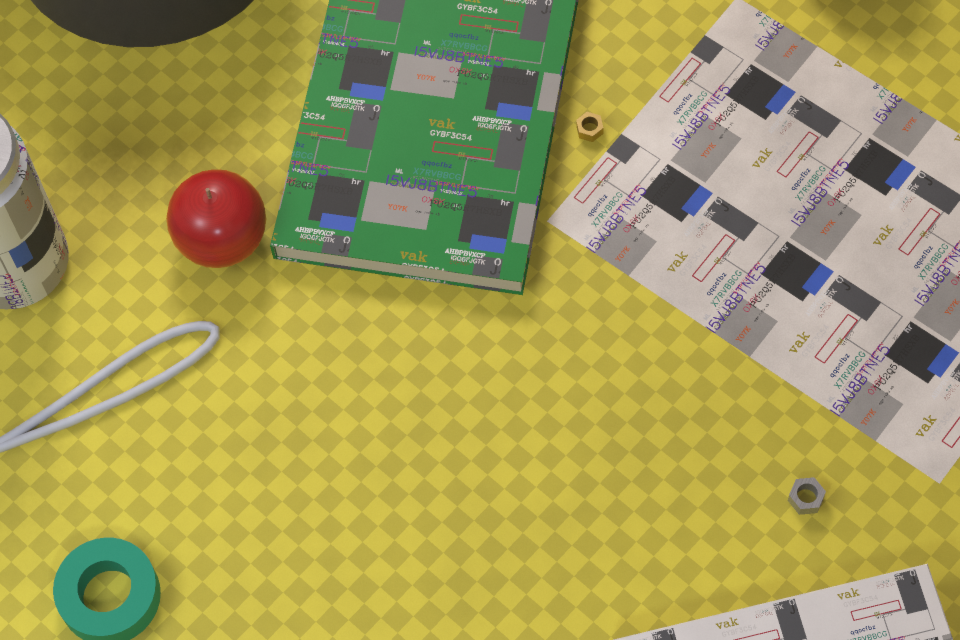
Range to the nut at (589, 119)?
The nut at (589, 119) has a depth from the camera of 1.51 m.
Please verify whether the lens is less than 0.7 m from point (292, 486).
No.
Can you tell how far point (400, 466) is from the camera?
The depth of point (400, 466) is 1.42 m.
how far is it the nut at (589, 119) to point (775, 368)
A straight line from the nut at (589, 119) to point (775, 368) would be 0.21 m long.
How far back from the lens is point (775, 368)?
The estimated depth of point (775, 368) from the camera is 1.44 m.
Where along the depth axis is point (270, 596), counting from the camera?
The estimated depth of point (270, 596) from the camera is 1.39 m.
what is distance of point (942, 291) to the camera
Point (942, 291) sits 1.45 m from the camera.
